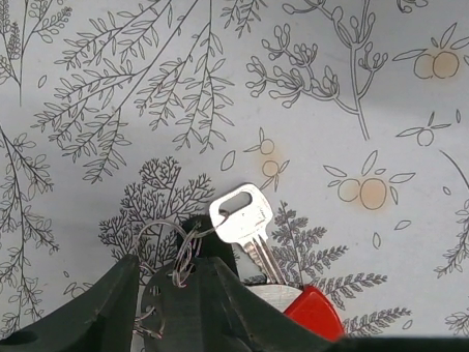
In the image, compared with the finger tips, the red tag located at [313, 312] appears lower.
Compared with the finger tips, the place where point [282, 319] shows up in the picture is lower.
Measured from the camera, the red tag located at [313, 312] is 0.17 m away.
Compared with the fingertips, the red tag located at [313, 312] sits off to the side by 0.06 m to the right.
